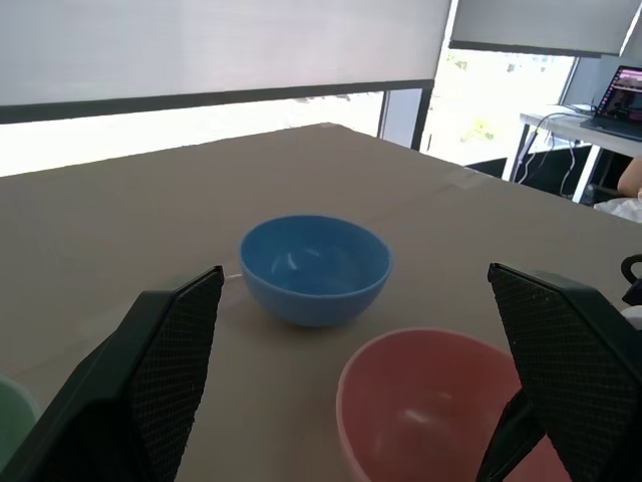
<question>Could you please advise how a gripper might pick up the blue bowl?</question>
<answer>Gently pinch its rim with one finger inside and one outside, keeping it level as it lifts.</answer>
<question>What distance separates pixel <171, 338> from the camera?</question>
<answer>0.071 m</answer>
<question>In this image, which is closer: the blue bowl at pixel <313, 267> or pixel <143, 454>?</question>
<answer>pixel <143, 454></answer>
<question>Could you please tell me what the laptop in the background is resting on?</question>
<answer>A white table</answer>
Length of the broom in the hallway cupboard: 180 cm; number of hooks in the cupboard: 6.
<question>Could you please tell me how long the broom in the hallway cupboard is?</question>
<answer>180 cm</answer>
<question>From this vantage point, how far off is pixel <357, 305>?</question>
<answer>0.325 m</answer>
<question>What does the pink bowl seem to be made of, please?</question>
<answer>It seems to be made of smooth, slightly shiny plastic.</answer>
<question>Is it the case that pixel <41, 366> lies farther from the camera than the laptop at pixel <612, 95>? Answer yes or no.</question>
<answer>no</answer>
